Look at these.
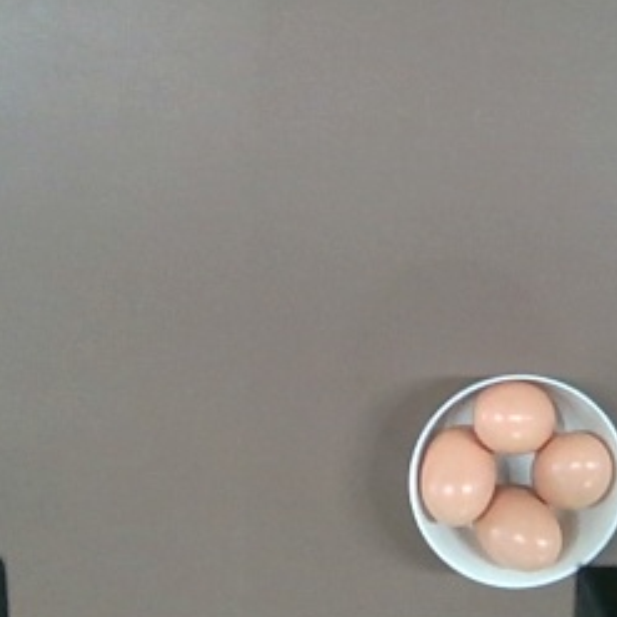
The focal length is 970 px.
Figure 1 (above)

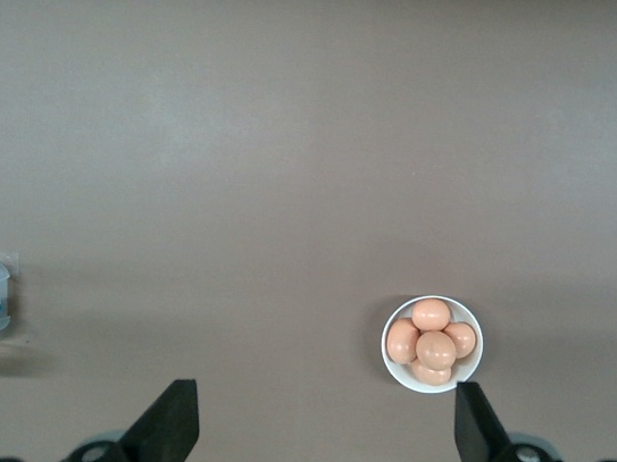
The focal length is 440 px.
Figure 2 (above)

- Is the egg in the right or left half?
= right
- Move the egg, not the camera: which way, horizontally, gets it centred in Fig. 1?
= left
